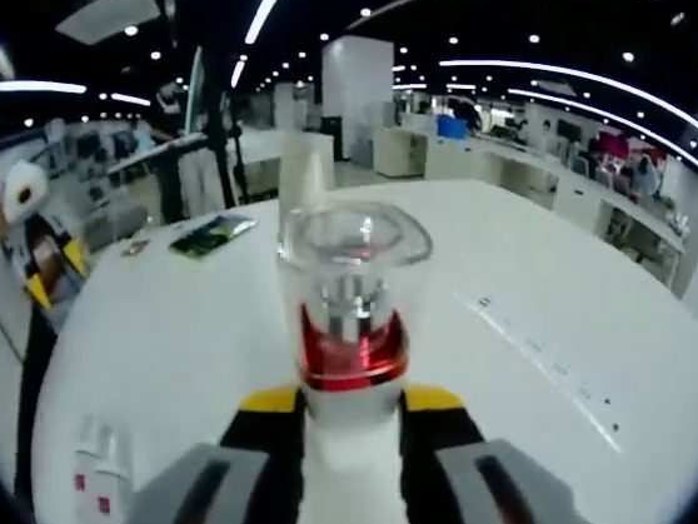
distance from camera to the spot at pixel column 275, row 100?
15.0 feet
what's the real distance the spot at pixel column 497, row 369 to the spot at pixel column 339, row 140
15.2 feet
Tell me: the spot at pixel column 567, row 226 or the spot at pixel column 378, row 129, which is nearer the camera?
the spot at pixel column 567, row 226
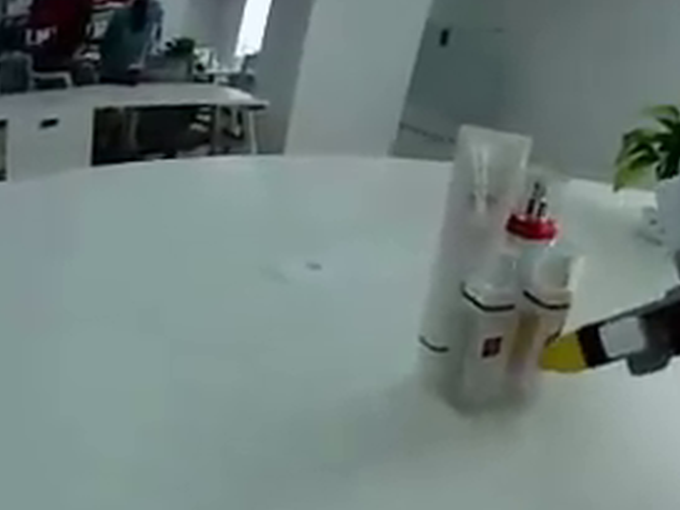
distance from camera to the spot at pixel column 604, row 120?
8.4 feet
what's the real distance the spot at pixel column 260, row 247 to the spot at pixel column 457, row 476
1.2 feet
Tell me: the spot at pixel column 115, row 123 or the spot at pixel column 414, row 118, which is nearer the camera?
the spot at pixel column 115, row 123
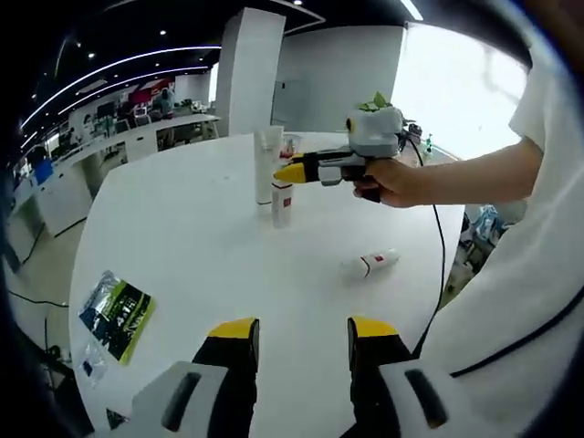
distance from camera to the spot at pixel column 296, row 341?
0.7 feet
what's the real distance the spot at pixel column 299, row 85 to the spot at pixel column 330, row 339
11.6 feet
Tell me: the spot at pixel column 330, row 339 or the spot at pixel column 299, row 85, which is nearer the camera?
the spot at pixel column 330, row 339
